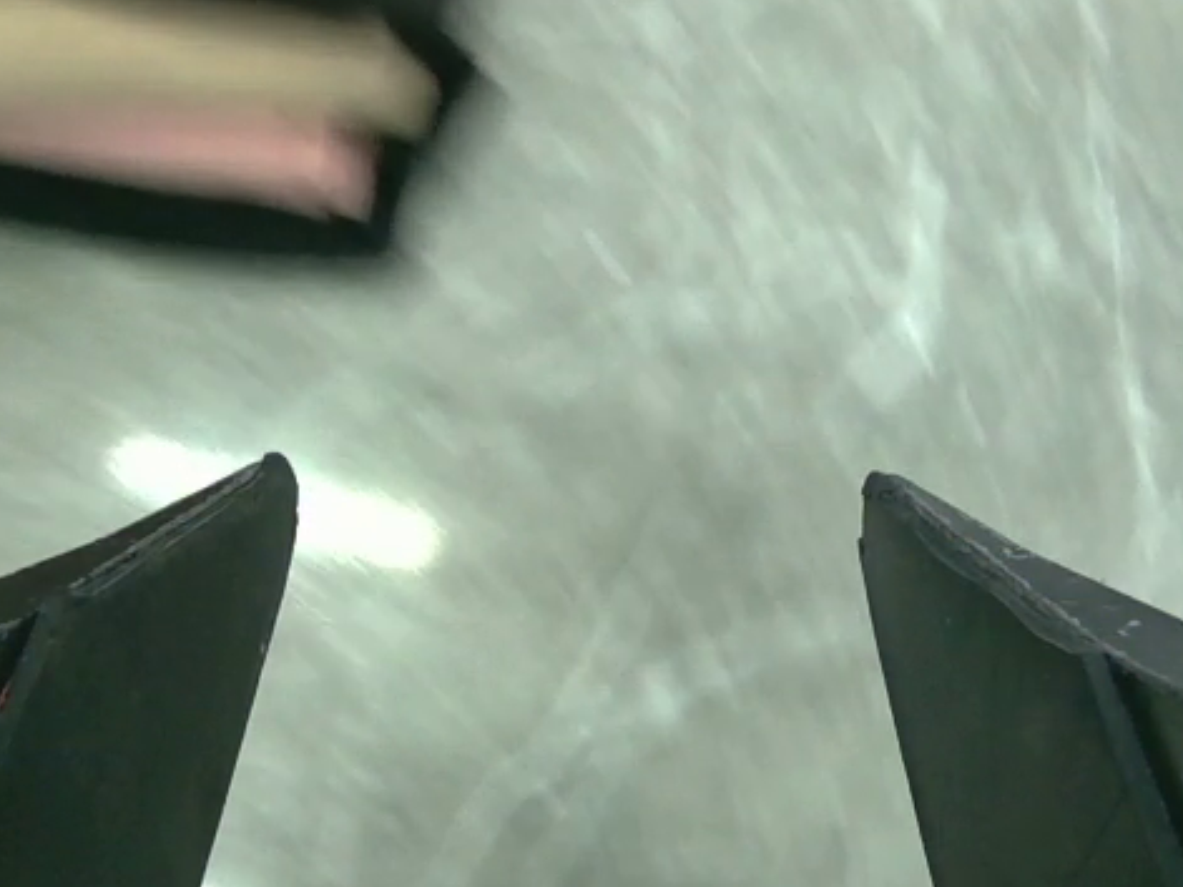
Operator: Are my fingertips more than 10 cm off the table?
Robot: yep
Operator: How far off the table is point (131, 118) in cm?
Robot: about 7.1 cm
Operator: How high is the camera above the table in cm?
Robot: about 38.1 cm
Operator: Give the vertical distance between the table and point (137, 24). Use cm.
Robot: about 10.4 cm
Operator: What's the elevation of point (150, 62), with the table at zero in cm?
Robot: about 9.5 cm
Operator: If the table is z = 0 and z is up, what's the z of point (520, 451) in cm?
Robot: about 0.0 cm
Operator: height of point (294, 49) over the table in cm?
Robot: about 9.0 cm
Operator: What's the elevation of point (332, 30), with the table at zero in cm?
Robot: about 8.7 cm
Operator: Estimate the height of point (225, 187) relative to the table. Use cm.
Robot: about 4.2 cm
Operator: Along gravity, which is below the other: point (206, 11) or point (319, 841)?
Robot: point (319, 841)
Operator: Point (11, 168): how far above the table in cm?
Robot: about 4.5 cm
